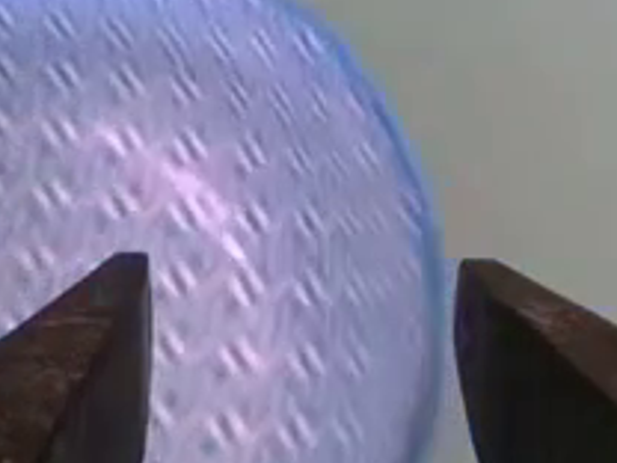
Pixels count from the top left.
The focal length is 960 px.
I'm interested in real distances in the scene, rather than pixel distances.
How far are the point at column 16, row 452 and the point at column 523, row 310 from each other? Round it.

approx. 5 centimetres

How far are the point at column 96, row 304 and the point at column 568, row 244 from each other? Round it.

approx. 12 centimetres

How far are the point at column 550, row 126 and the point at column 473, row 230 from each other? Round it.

approx. 3 centimetres

